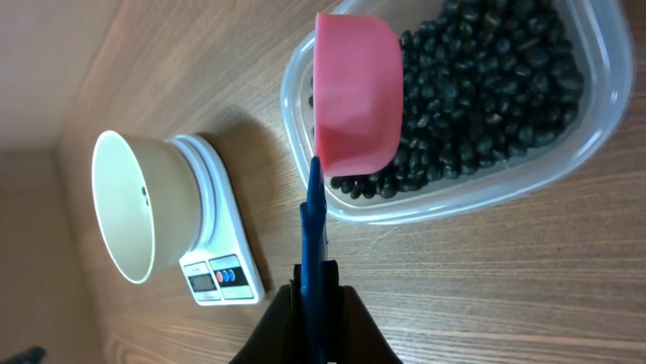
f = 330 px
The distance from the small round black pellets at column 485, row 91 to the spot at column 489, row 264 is 11.3 cm.
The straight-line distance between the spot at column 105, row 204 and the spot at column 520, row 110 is 44.9 cm.
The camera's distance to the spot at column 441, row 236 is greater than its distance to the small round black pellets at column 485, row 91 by 5.5 cm.
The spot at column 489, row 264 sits 21.5 cm from the camera.
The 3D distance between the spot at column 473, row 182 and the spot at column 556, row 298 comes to 10.6 cm.
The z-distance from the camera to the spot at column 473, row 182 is 15.3 cm.
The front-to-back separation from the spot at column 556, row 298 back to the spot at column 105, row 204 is 21.5 cm.
